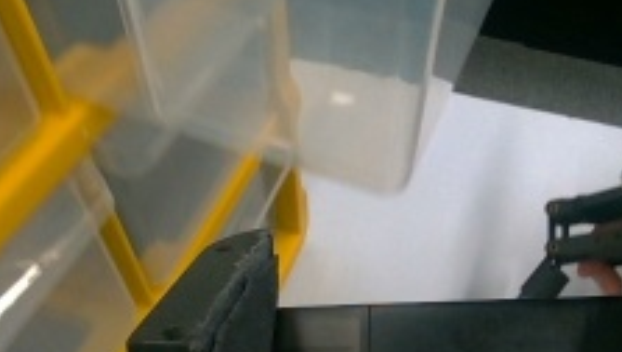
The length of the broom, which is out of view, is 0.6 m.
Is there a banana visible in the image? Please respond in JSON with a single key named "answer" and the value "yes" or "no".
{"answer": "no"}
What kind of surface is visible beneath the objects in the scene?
A plain white surface
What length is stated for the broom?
0.6 m
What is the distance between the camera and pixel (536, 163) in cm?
46cm
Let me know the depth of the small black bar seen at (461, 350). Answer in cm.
8cm
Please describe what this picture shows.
The picture shows a yellow-framed rack holding clear plastic drawers or bins, one of which extends over a white surface, with black gripper parts in the foreground and another black mechanical device at the right.
